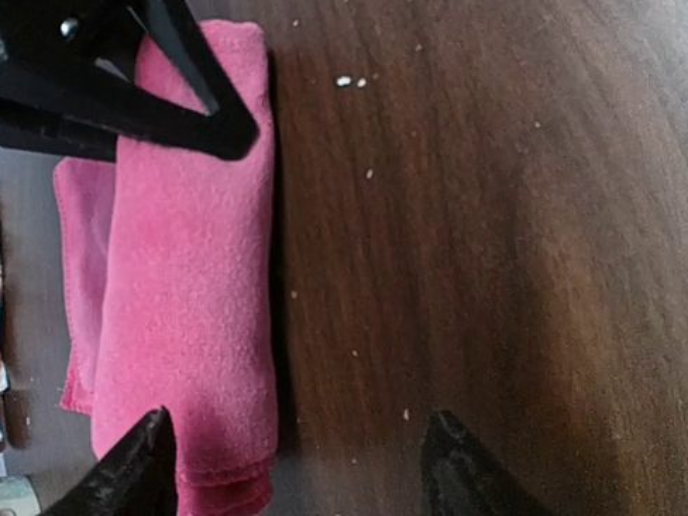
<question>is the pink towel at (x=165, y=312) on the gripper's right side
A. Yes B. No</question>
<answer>B. No</answer>
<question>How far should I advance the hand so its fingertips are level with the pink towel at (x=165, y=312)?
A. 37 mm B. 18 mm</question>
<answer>A. 37 mm</answer>
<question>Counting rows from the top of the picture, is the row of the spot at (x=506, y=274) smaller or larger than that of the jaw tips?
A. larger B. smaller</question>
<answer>B. smaller</answer>
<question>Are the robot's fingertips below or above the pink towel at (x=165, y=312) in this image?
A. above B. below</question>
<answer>B. below</answer>
